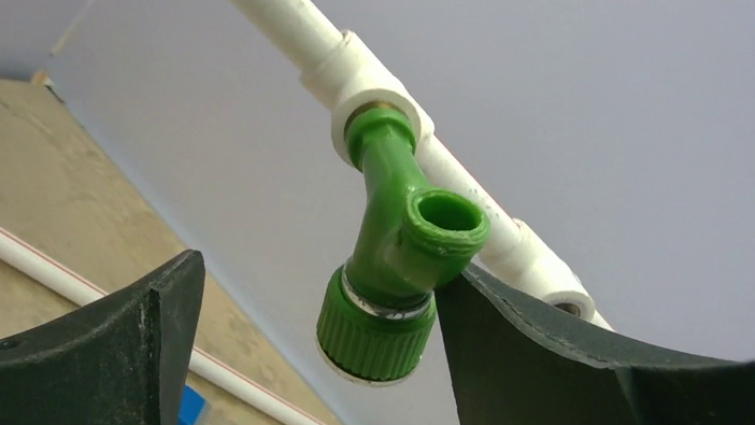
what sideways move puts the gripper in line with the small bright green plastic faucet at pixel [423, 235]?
23 millimeters right
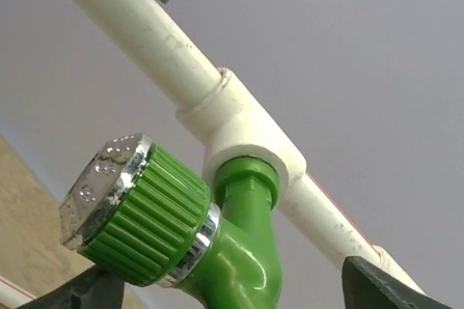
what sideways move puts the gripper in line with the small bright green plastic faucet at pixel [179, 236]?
14 millimeters left
